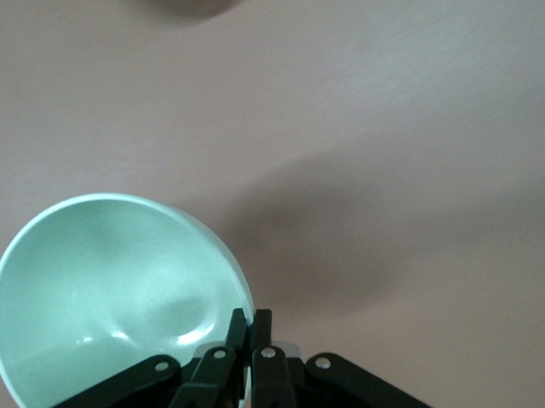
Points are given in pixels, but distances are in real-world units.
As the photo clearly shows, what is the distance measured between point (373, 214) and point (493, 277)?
108mm

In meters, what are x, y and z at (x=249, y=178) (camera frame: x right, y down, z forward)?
(-0.020, -0.022, 0.268)

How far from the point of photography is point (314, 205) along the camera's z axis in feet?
0.872

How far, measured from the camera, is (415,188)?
0.253 meters

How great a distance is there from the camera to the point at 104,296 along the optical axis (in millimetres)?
188

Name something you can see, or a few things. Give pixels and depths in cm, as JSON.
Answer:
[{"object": "green bowl", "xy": [111, 289], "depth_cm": 18.9}]

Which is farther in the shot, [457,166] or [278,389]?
[457,166]

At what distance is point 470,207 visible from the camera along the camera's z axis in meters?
0.251

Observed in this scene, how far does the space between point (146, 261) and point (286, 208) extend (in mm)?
120

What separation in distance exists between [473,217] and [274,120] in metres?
0.171

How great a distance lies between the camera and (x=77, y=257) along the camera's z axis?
0.175 m

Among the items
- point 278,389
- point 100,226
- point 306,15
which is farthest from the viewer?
point 306,15

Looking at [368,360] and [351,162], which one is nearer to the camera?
[351,162]

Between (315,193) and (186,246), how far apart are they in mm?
121

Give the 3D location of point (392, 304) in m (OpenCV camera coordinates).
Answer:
(0.098, 0.083, 0.273)

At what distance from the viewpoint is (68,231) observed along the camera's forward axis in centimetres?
16.6

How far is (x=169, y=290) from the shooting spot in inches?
7.49

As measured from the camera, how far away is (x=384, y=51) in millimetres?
238
